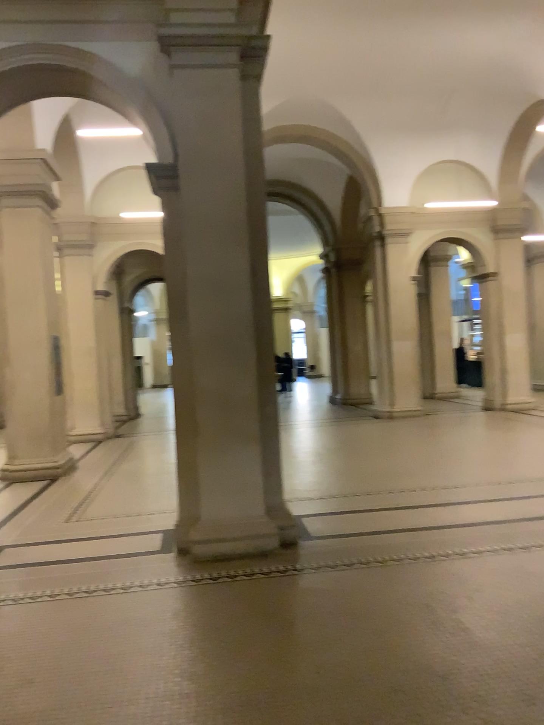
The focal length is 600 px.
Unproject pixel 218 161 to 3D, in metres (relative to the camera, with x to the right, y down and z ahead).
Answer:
(-0.43, -1.57, 4.88)

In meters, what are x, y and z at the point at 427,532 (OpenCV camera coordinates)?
(1.27, 1.44, 4.88)

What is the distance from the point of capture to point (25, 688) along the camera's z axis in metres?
2.91

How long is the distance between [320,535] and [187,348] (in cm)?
189

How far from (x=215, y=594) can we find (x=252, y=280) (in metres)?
2.35

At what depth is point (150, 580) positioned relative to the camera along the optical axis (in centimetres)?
427

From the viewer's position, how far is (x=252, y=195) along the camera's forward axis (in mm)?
4863

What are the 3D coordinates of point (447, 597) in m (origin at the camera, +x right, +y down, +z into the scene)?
(1.09, 1.49, 3.69)

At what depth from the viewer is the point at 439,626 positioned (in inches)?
131

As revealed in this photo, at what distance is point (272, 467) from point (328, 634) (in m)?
1.76

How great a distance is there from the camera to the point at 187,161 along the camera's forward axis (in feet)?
16.0

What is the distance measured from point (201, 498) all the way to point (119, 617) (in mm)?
1299

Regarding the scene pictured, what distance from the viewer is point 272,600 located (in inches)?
150

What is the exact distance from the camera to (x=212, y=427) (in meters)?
4.88

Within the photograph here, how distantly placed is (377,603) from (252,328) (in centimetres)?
223

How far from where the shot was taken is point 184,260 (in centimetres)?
483

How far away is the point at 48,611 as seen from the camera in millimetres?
3832

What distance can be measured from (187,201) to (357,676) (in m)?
3.58

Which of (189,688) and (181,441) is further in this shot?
(181,441)
